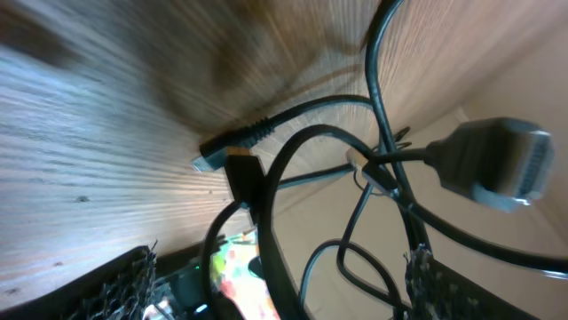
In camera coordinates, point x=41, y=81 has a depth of 6.6 cm.
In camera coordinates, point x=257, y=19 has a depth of 8.5 cm.
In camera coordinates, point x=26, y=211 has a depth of 11.3 cm.
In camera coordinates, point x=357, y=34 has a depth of 12.5 cm.
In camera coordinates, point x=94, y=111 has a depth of 8.4 cm.
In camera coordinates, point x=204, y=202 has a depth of 25.9 cm.
